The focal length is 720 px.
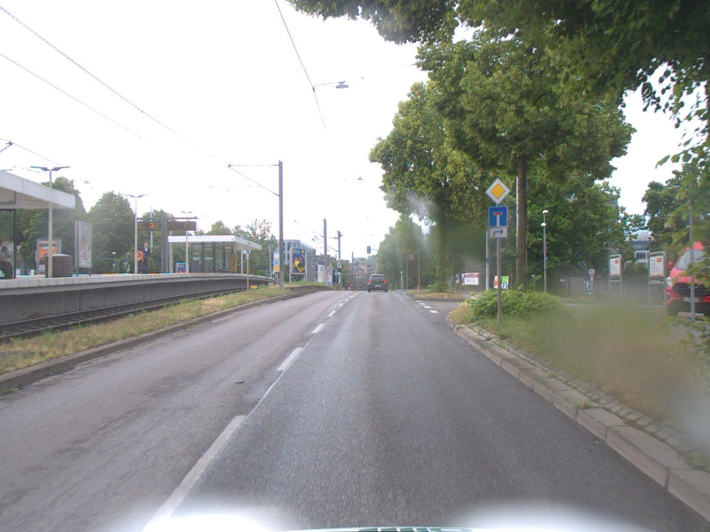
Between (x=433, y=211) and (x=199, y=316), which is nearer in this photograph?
(x=199, y=316)

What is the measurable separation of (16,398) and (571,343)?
24.6ft

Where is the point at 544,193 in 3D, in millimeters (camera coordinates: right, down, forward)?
(16423, -5946, 61539)

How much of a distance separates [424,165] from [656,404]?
3222 cm

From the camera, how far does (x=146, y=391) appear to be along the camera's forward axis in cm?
873

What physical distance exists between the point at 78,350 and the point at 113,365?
1091 mm

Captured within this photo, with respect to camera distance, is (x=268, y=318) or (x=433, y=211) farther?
(x=433, y=211)

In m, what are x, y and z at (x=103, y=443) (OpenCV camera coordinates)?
(-2.15, 1.45, 6.21)

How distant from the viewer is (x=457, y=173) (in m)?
36.4

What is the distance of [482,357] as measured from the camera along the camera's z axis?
1202 cm

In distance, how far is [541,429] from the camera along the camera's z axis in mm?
6787

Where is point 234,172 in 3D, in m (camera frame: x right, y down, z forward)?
(-7.10, -5.28, 42.40)

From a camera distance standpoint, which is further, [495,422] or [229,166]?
[229,166]

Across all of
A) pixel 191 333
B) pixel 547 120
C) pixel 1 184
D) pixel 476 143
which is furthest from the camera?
pixel 476 143

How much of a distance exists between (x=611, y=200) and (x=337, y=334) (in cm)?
5655

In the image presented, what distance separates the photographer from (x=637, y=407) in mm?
6623

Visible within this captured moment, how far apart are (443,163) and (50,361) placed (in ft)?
93.1

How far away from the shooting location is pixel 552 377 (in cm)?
885

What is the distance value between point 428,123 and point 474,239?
24593 mm

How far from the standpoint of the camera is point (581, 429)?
670 cm

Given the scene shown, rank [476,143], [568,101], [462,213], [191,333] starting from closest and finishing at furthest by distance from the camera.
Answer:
1. [568,101]
2. [191,333]
3. [476,143]
4. [462,213]

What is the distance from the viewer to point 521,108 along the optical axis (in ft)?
52.4

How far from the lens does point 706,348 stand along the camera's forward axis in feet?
22.8
